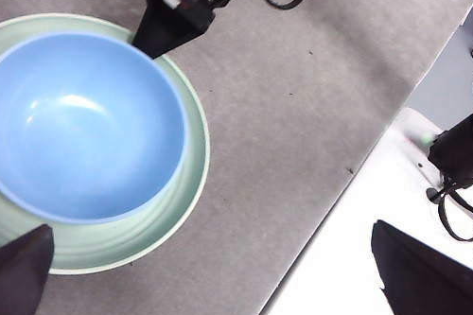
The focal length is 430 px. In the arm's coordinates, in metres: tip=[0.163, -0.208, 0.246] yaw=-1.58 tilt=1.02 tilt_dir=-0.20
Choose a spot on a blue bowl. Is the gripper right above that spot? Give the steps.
Blue bowl: at (78, 120)
Where the gripper would land: below the picture
Gap right in the picture: about -0.062 m
Gap up in the picture: about 0.174 m
Picture right, in the arm's axes = (cos(yaw), sin(yaw)) = (cos(-1.58), sin(-1.58)) = (-0.009, -1.000)
Picture up, in the arm's axes = (-sin(yaw), cos(yaw)) = (1.000, -0.009)
Move = gap right * picture right + gap up * picture up = -0.062 * (-0.009, -1.000) + 0.174 * (1.000, -0.009) = (0.175, 0.060) m
Target = tip + move = (0.163, -0.208) + (0.175, 0.060) = (0.338, -0.148) m
Length of the move = sqrt(0.175^2 + 0.060^2) = 0.185 m
Lined up (within 0.02 m)? 0.185 >= 0.02, so no
